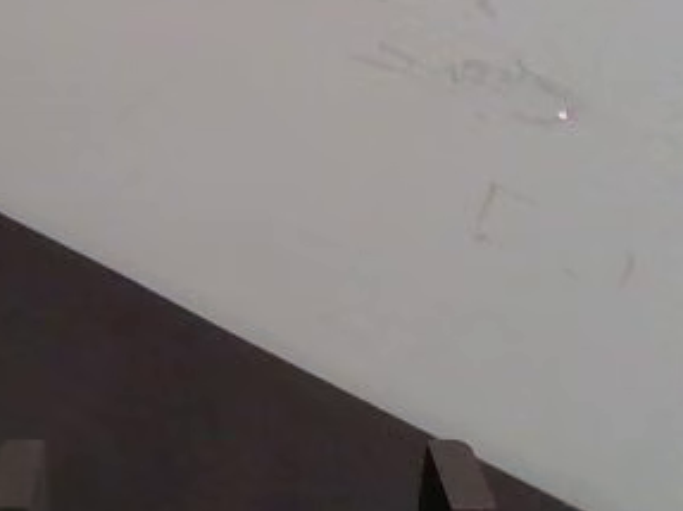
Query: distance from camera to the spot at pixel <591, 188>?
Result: 39.7 centimetres.
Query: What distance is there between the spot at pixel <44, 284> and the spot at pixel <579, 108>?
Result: 24.0 centimetres.
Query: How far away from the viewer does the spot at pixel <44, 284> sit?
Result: 41.2 centimetres.
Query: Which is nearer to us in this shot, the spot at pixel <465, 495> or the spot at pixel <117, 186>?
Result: The spot at pixel <465, 495>.
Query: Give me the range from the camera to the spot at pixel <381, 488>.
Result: 39.8 centimetres.
